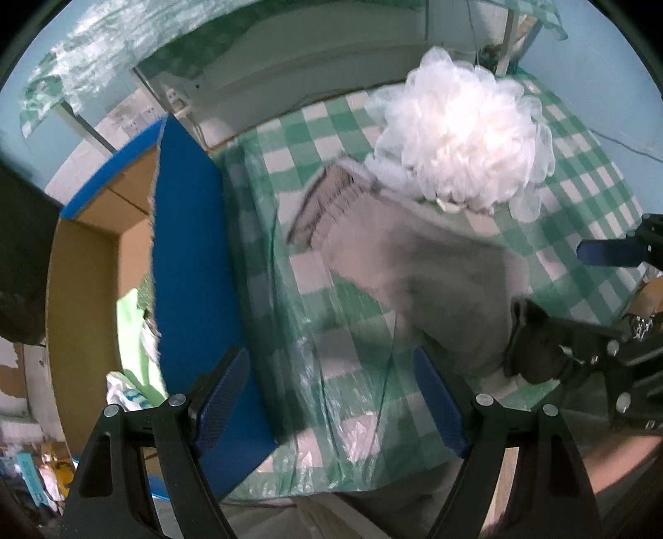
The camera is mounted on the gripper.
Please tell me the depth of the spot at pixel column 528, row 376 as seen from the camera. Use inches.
about 5.3 inches
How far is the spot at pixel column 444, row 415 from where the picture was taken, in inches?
about 3.0 inches
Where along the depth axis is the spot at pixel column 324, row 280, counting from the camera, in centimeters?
about 20.7 centimeters
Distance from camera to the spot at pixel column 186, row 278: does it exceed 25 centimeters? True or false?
false
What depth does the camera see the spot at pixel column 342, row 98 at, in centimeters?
about 26.8 centimeters
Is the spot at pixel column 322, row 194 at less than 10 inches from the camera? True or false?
true
